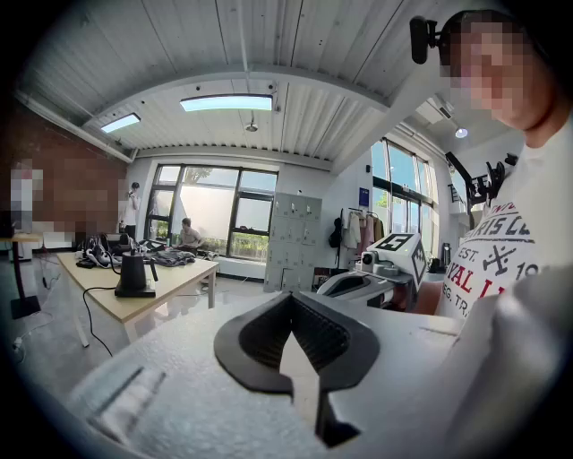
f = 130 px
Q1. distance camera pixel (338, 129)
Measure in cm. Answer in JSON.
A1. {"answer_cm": 184.0}

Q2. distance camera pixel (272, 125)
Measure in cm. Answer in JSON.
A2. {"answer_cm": 194.4}

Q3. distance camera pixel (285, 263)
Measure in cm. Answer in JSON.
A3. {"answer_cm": 239.3}

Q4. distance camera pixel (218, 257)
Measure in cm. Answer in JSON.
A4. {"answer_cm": 276.9}

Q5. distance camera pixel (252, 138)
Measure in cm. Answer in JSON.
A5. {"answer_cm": 236.4}

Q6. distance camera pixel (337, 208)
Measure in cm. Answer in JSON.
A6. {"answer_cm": 298.9}

